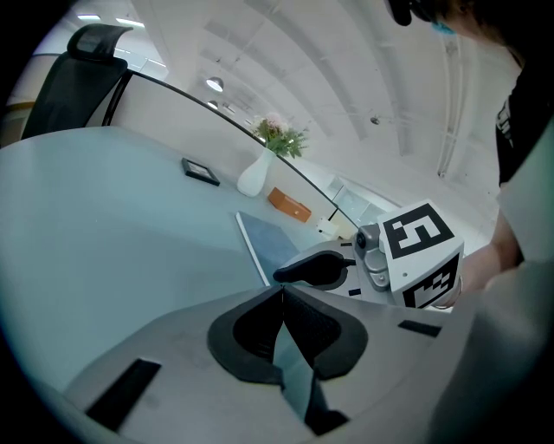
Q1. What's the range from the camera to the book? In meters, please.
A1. Approx. 0.29 m

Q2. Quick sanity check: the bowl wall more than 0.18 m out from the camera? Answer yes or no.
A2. Can't see any bowl wall

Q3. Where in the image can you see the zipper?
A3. Not visible

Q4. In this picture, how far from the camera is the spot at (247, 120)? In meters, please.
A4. Approx. 5.02 m

